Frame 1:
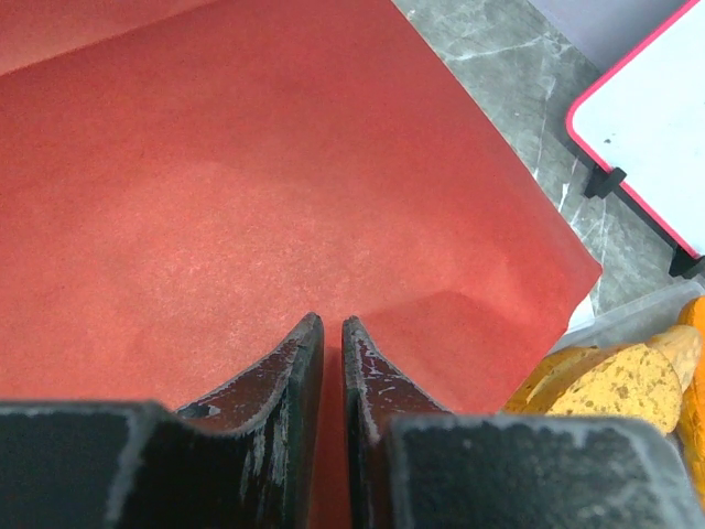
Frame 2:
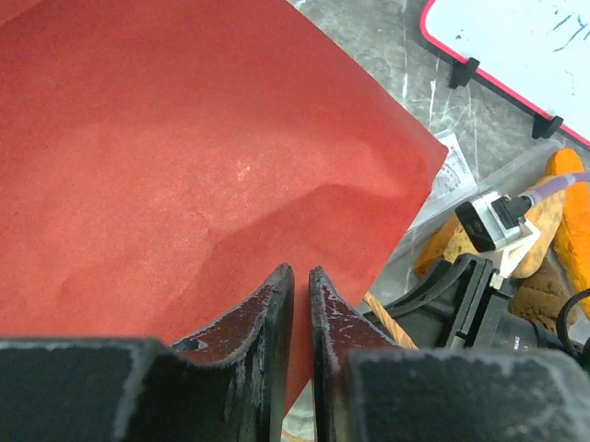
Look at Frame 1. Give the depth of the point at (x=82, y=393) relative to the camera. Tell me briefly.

About 13.6 cm from the camera.

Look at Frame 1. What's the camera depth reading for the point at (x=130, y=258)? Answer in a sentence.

I'd estimate 15.0 cm.

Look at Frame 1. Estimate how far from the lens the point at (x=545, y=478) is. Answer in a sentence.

It's 3.1 cm away.

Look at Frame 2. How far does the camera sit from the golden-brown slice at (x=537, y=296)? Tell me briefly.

41.7 cm or so.

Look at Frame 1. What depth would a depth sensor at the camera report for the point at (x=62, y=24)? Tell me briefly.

Somewhere near 17.2 cm.

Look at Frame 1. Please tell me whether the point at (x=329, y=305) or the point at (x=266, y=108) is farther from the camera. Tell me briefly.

Farther: the point at (x=266, y=108)

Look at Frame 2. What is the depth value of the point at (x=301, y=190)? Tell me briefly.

About 17.0 cm from the camera.

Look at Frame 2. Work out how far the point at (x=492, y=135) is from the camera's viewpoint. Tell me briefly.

Looks like 48.6 cm.

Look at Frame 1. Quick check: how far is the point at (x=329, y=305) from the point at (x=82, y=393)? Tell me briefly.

Around 7.8 cm, point to point.

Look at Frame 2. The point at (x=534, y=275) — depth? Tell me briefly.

43.5 cm from the camera.

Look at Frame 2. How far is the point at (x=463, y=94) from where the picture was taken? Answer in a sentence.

The depth is 48.0 cm.

